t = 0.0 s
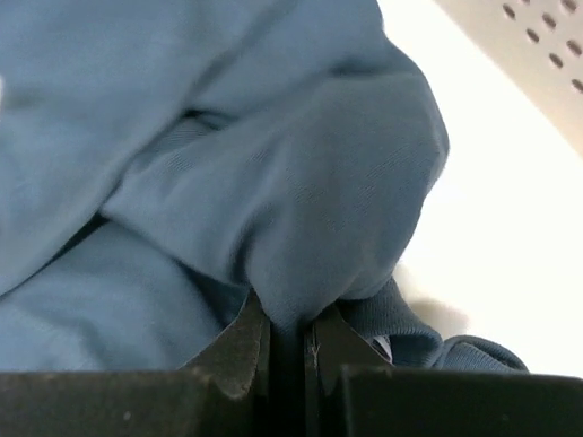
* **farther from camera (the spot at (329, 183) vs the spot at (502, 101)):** the spot at (502, 101)
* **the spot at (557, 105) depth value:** 16.0 cm
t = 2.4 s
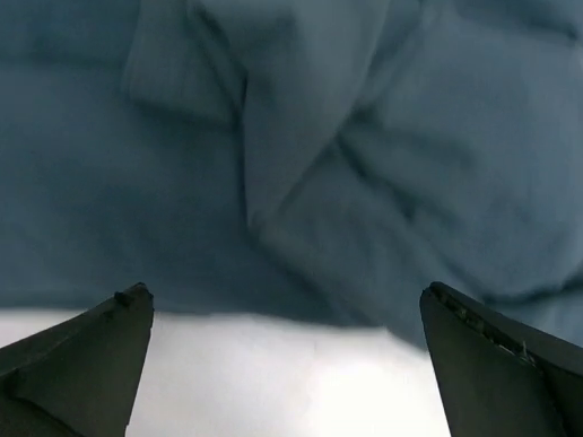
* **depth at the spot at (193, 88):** 19.8 cm
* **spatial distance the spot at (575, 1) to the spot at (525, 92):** 4.4 cm
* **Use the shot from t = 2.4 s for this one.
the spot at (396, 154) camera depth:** 20.1 cm
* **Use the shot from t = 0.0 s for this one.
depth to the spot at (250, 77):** 15.3 cm
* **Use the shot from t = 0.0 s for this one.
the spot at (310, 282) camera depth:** 11.1 cm
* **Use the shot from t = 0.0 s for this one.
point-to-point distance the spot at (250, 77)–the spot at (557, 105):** 11.1 cm
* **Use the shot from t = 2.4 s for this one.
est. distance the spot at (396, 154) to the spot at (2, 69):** 18.6 cm
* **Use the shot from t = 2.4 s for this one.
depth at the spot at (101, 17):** 20.1 cm
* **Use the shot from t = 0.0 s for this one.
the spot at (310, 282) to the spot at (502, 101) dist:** 11.9 cm
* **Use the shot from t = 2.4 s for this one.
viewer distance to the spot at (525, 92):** 20.4 cm
